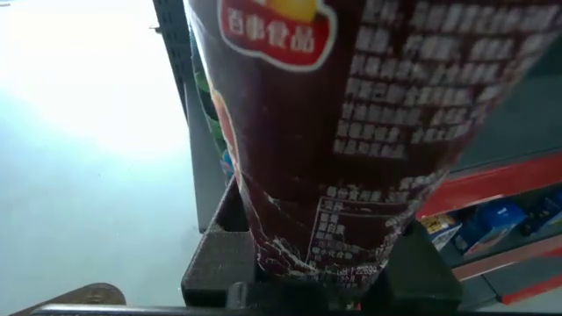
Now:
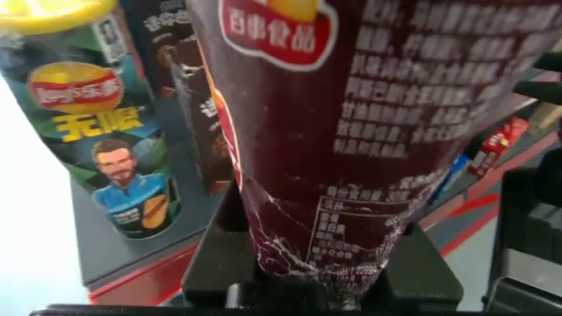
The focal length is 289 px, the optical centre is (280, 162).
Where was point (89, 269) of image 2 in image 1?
[206, 219]
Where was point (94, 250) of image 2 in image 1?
[211, 203]
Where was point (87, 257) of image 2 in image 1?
[205, 208]
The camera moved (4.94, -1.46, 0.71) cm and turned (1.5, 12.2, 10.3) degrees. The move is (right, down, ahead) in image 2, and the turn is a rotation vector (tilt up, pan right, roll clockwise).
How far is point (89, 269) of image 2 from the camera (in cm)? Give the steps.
Same point in image 1: (206, 219)
Lens distortion: small
With the camera's turn undone = (206, 219) rotated by (-1.5, -12.2, -10.3) degrees = (149, 251)
Parallax in x = 149 - 89 = 60 px
Pixels from centre = 149 - 280 = -131 px
Depth = (focal length · move right - pixels from centre · move ahead) / parallax = (289 · 4.94 - (-131) · 0.71) / 60 = (1427.66 - (-93.01)) / 60 = 1520.67 / 60 = 25.3 cm
